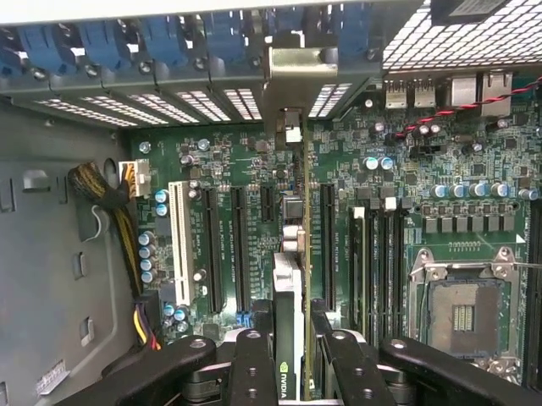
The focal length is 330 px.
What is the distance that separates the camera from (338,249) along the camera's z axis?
23.7 centimetres

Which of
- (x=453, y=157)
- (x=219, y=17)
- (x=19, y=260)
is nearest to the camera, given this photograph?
(x=219, y=17)

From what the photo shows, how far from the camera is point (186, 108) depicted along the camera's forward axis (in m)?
0.171

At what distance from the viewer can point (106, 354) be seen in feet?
0.680

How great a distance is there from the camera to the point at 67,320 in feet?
0.568

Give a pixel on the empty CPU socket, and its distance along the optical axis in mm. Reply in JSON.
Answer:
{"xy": [461, 309], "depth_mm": 236}

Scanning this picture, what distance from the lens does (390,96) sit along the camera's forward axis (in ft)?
0.686

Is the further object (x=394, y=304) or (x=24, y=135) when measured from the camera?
(x=394, y=304)

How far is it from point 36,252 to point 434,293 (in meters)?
0.243

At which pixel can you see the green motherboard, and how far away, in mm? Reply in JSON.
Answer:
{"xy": [406, 194], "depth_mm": 231}

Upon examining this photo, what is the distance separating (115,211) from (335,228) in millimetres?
148

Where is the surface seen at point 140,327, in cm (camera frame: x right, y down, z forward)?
(-8.4, 7.8, 21.5)

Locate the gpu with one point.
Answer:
(290, 253)

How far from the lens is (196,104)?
16.4 centimetres

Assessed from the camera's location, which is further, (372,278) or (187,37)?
(372,278)

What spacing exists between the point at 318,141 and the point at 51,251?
0.558 ft

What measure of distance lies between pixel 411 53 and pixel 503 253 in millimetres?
161

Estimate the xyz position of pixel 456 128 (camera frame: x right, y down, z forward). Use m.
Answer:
(0.126, -0.054, 0.224)

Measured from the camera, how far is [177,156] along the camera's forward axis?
0.235 metres

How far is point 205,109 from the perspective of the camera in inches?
6.98
